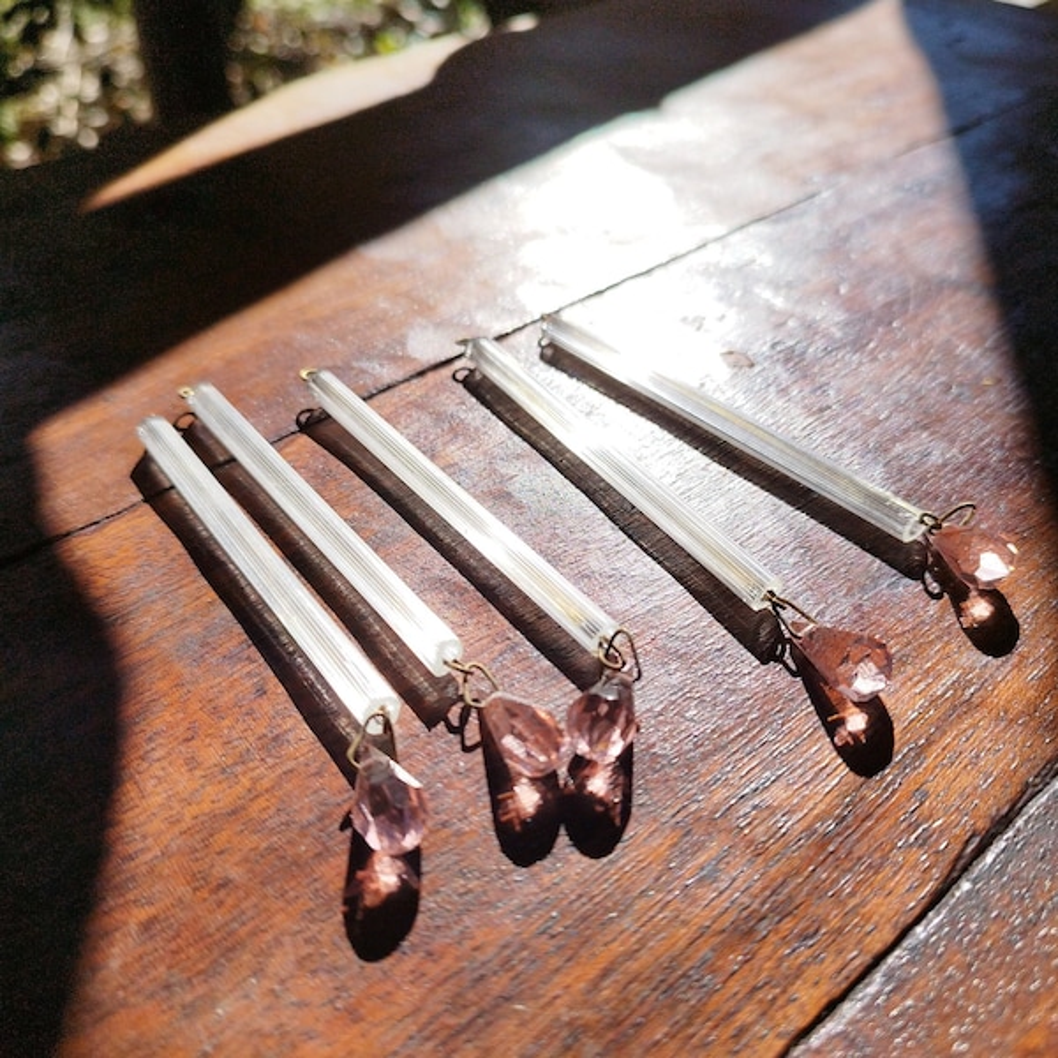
Prompt: In the real world, how wide is the pink glass teardrop bead at <387, 804>?
Response: 11 millimetres

Prompt: Estimate depth: the pendant drop assembly at <799, 461>.
Response: 284 millimetres

Prompt: Report the point-to-point distance between the pink glass teardrop bead at <387, 804> and the pendant drop assembly at <799, 461>.
Response: 99 millimetres

